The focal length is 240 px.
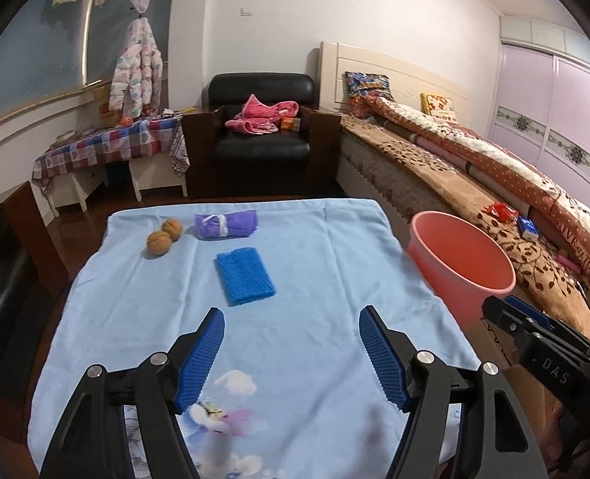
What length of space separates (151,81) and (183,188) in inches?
34.61

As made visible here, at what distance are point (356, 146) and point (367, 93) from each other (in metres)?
0.77

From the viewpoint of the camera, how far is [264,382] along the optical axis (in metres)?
0.20

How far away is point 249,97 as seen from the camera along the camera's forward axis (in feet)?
4.66

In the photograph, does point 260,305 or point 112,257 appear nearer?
point 260,305

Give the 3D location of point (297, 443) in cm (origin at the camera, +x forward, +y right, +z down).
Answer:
(14.9, 0.2, 17.0)

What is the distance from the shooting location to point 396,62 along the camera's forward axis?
61.06 inches

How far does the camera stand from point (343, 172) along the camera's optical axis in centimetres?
140.5

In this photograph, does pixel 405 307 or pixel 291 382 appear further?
pixel 405 307

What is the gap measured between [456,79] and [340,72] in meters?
1.38

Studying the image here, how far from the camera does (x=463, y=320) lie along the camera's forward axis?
0.978ft

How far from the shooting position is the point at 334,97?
5.574 ft

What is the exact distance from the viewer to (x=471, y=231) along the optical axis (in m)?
0.41

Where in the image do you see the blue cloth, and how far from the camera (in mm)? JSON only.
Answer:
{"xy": [295, 257], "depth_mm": 346}

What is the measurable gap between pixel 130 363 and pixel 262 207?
321 mm

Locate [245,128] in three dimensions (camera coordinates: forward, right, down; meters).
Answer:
(1.344, -0.299, -0.682)

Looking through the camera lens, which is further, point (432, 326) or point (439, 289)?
point (439, 289)

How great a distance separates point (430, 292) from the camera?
286mm
